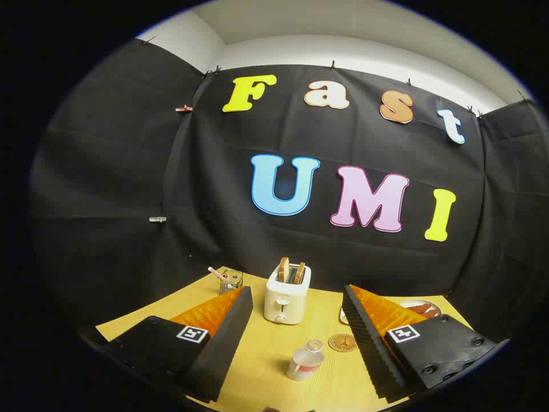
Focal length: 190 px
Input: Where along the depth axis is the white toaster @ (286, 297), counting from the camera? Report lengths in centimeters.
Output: approximately 43.6 cm
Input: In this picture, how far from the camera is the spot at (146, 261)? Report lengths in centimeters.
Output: approximately 76.7 cm
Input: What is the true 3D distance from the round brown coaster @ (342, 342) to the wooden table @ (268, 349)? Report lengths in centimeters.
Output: approximately 20.1 cm
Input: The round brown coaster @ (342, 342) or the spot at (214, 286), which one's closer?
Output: the round brown coaster @ (342, 342)
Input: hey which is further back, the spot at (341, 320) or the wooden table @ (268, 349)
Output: the spot at (341, 320)
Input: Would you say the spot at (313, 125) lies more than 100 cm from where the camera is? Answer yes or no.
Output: no
